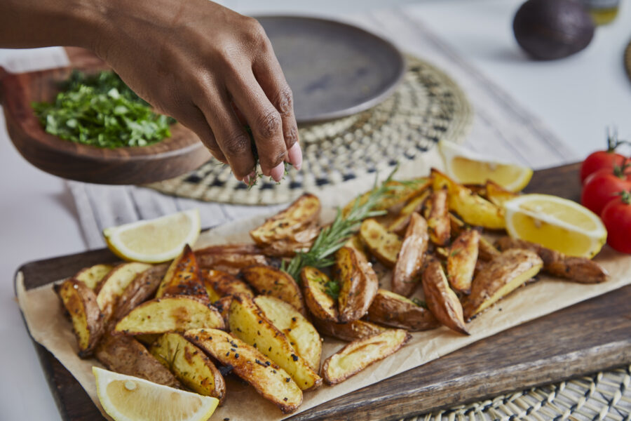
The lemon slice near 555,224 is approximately 1.6 inches in width.
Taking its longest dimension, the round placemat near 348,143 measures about 12.8 inches.
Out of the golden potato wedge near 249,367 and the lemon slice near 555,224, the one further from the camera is the lemon slice.
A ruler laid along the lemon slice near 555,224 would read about 3.3 inches.
